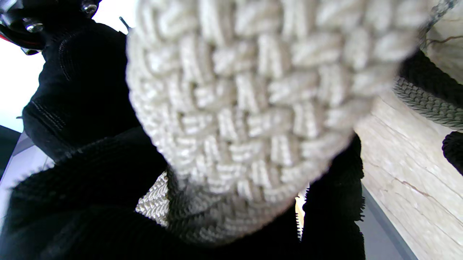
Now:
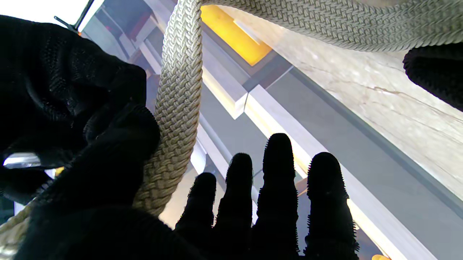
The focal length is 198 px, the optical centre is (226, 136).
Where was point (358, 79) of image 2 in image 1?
[388, 168]
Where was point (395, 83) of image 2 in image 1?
[428, 187]
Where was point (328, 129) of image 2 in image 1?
hidden
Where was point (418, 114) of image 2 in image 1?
[443, 222]
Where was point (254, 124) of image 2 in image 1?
hidden
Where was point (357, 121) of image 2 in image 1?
[371, 204]
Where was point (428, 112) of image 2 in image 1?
[454, 224]
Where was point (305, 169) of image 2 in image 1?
hidden
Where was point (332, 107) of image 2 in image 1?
hidden
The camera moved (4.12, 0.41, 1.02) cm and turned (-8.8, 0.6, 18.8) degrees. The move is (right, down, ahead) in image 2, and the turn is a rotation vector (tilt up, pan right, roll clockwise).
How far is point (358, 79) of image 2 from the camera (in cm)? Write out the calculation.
Match in image 1: (388, 168)
Lens distortion: small
Corrected for the turn = (388, 168) rotated by (8.8, -0.6, -18.8) degrees = (383, 84)
Disparity in x = 383 - 358 = 25 px
Pixels from centre = 383 - 226 = 157 px
Depth = (focal length · move right - pixels from centre · move ahead) / disparity = (198 · 4.12 - 157 · 1.02) / 25 = (815.76 - 160.14) / 25 = 655.62 / 25 = 26.2 cm
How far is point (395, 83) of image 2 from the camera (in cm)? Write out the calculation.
Match in image 1: (428, 187)
Lens distortion: small
Corrected for the turn = (428, 187) rotated by (8.8, -0.6, -18.8) degrees = (424, 90)
Disparity in x = 424 - 395 = 29 px
Pixels from centre = 424 - 226 = 198 px
Depth = (focal length · move right - pixels from centre · move ahead) / disparity = (198 · 4.12 - 198 · 1.02) / 29 = (815.76 - 201.96) / 29 = 613.8 / 29 = 21.2 cm
